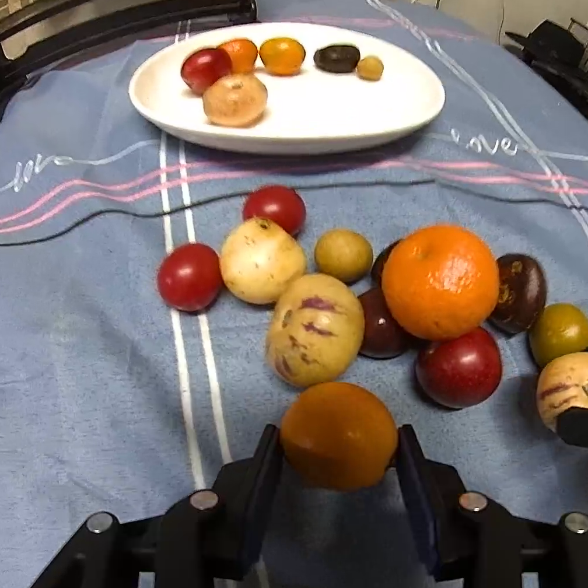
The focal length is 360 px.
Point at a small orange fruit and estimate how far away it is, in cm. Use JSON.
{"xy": [338, 436], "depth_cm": 10.2}
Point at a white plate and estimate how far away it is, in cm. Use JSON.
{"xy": [338, 118], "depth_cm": 23.2}
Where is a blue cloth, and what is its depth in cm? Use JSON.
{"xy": [46, 380], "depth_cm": 12.9}
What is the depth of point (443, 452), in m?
0.150
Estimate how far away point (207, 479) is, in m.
0.130
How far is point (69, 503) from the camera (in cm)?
11.1
